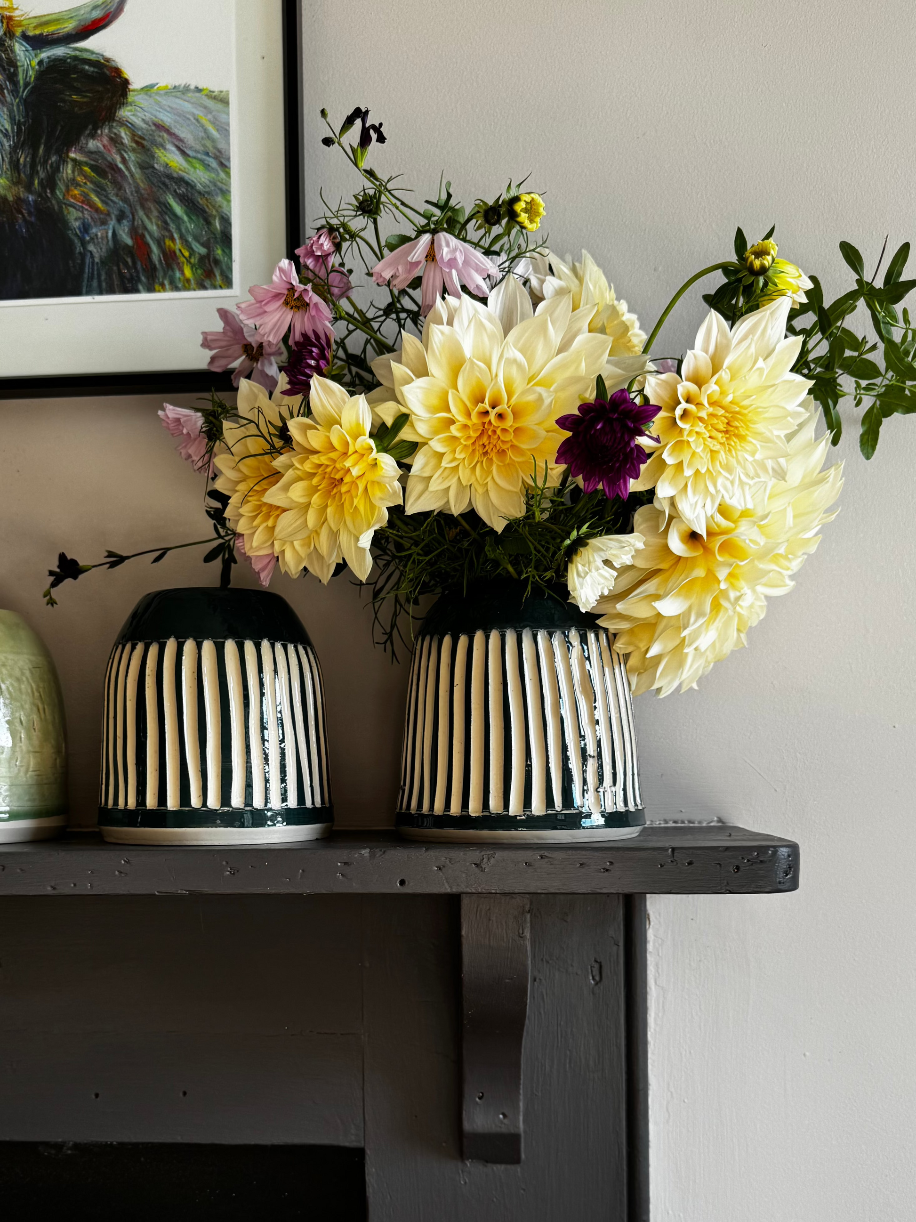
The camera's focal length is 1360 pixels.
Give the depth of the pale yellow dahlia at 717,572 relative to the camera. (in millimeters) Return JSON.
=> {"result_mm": 833}
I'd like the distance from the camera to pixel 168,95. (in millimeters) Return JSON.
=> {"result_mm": 1010}
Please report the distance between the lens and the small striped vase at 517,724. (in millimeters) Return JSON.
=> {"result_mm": 828}
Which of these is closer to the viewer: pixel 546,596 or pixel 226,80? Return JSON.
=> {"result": "pixel 546,596"}
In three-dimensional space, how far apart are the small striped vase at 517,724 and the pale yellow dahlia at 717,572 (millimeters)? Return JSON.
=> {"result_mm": 154}
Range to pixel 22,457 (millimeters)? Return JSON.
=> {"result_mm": 1034}
